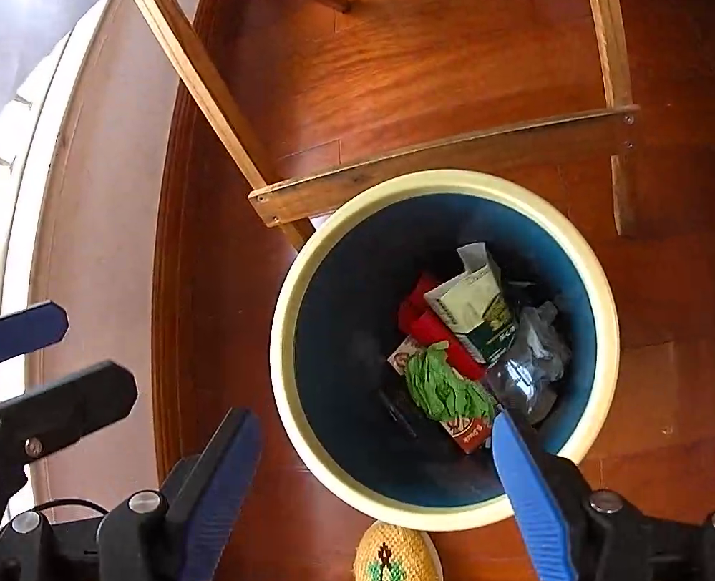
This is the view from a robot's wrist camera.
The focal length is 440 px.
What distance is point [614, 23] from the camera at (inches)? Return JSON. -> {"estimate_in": 10.5}
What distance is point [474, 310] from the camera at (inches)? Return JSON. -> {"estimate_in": 15.9}
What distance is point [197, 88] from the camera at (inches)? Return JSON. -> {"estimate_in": 15.6}
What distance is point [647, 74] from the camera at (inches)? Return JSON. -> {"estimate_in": 18.1}
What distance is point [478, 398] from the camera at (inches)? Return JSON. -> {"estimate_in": 15.8}
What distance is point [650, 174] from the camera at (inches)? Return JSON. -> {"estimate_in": 17.6}
